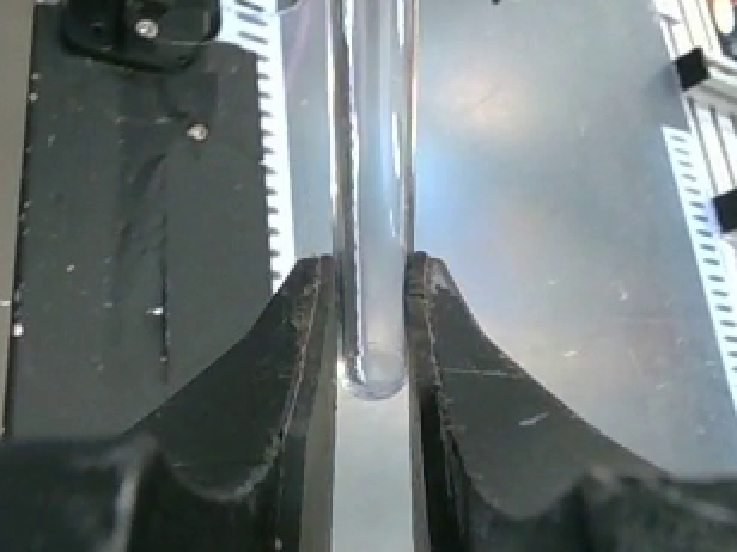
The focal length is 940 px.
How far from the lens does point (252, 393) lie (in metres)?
0.092

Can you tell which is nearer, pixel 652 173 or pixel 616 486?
pixel 616 486

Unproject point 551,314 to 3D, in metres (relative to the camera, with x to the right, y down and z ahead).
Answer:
(0.106, 0.021, 0.551)

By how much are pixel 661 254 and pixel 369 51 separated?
0.558 metres

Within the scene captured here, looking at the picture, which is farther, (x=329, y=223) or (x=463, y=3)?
(x=463, y=3)

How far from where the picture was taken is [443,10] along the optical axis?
0.588 m

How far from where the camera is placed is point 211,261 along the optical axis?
1.372ft

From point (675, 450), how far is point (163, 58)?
380 millimetres

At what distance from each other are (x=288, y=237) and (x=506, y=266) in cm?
14.9

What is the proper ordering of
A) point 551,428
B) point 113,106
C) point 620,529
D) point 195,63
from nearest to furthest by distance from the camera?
point 620,529 < point 551,428 < point 113,106 < point 195,63

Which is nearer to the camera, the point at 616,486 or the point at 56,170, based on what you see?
the point at 616,486

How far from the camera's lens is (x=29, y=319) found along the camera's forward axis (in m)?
0.363

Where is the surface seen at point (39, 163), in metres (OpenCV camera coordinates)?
(-0.137, -0.047, 0.385)

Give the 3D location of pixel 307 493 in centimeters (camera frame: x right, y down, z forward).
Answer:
(-0.5, 1.9, 8.5)

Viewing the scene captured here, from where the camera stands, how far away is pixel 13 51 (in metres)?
0.394

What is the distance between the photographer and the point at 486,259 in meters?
0.533

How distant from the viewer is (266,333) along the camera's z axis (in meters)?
0.110

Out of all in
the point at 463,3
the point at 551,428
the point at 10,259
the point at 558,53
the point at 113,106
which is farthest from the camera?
the point at 558,53

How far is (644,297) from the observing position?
2.021ft

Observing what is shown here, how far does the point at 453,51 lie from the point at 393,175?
0.466 m

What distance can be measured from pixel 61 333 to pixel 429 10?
0.325 meters

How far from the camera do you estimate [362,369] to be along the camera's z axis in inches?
5.84

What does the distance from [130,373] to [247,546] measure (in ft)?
1.112
